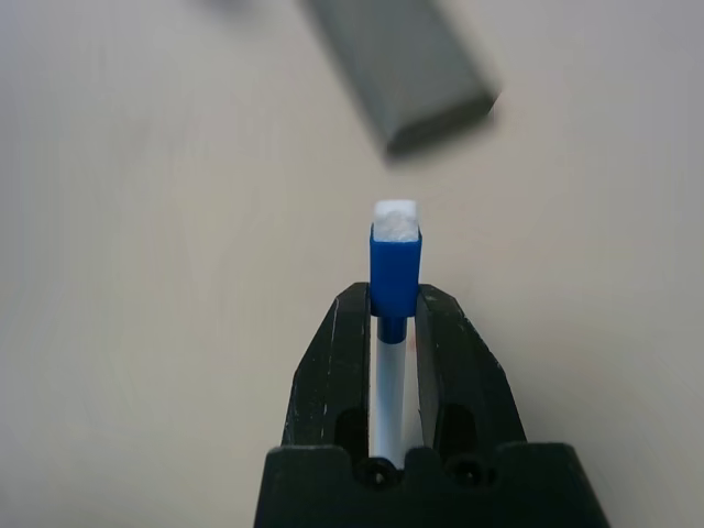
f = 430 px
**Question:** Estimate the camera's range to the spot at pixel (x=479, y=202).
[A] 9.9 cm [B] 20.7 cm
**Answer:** [B] 20.7 cm

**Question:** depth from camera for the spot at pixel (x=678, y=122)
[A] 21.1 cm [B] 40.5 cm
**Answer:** [A] 21.1 cm

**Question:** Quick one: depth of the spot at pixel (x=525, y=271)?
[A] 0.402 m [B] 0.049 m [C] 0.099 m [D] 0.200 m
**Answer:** [D] 0.200 m

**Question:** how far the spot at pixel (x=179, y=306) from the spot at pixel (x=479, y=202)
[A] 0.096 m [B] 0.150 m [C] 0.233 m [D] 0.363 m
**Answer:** [B] 0.150 m

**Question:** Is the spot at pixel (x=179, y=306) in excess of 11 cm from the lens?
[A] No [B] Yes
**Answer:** [B] Yes

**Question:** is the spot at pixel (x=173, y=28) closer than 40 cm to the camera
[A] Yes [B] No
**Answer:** [A] Yes

